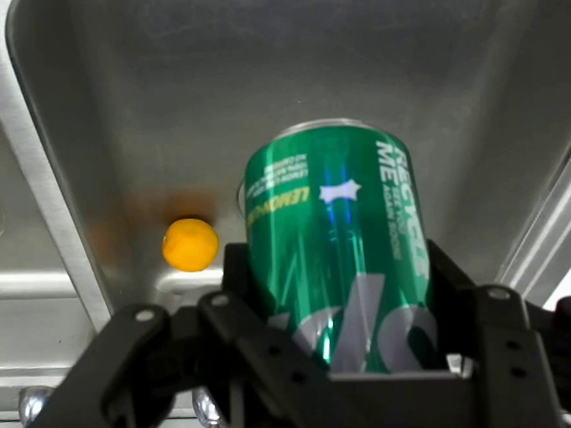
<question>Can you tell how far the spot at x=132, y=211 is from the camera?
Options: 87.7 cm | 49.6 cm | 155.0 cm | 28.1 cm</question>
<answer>49.6 cm</answer>
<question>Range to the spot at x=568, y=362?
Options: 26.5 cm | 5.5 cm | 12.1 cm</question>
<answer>12.1 cm</answer>
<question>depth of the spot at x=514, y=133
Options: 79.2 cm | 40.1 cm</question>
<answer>40.1 cm</answer>
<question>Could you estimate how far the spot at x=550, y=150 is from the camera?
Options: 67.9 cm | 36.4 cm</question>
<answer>36.4 cm</answer>
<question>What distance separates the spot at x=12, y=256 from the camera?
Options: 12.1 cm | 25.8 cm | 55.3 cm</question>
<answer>55.3 cm</answer>
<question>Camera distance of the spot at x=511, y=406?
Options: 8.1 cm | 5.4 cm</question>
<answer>8.1 cm</answer>
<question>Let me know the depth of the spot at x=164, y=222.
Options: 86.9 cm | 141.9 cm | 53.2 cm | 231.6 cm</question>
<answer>53.2 cm</answer>
